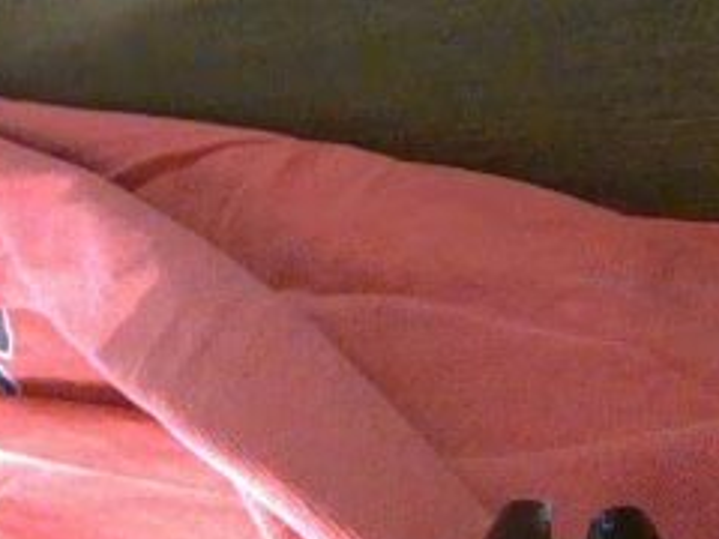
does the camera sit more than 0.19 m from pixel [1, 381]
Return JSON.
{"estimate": true}
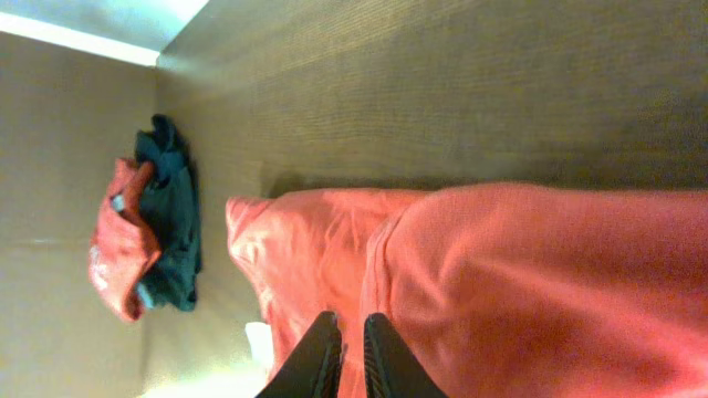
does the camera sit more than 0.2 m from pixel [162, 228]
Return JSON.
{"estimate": true}
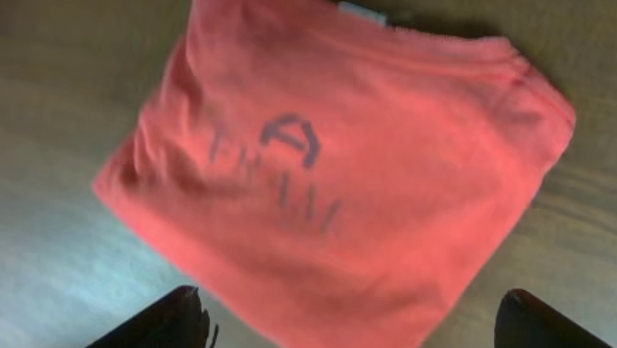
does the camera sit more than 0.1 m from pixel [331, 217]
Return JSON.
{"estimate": true}
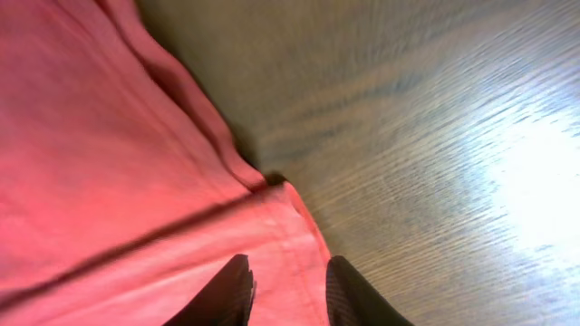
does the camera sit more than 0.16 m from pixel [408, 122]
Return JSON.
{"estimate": false}
